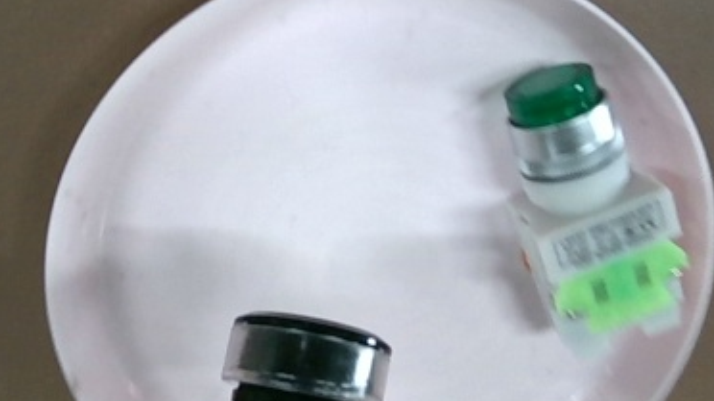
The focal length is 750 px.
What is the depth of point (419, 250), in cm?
21.5
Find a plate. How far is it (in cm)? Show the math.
Location: (300, 156)
Edges: (66, 166), (710, 283)
Size in the image = sqrt((710 - 66)**2 + (283 - 166)**2) = 655 px
Actual size ~ 17.7 cm
Distance from the camera = focal length * actual size / size in the image = 750 * 17.7 / 655 = 20.3 cm
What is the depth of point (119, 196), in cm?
19.7
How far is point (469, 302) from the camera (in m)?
0.223
